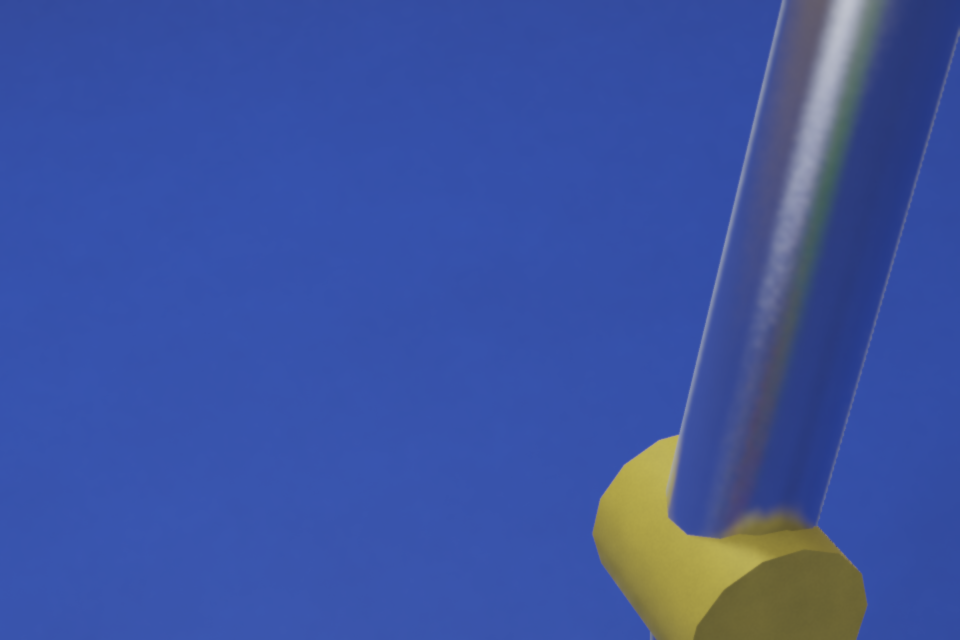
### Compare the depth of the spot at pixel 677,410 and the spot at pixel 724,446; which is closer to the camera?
The spot at pixel 724,446

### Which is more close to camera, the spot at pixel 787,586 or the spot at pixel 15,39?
The spot at pixel 787,586

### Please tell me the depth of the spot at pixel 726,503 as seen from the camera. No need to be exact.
46 centimetres

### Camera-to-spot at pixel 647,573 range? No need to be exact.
48 centimetres

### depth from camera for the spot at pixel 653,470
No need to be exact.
50 centimetres

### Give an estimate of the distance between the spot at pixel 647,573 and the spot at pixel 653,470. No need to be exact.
3 centimetres

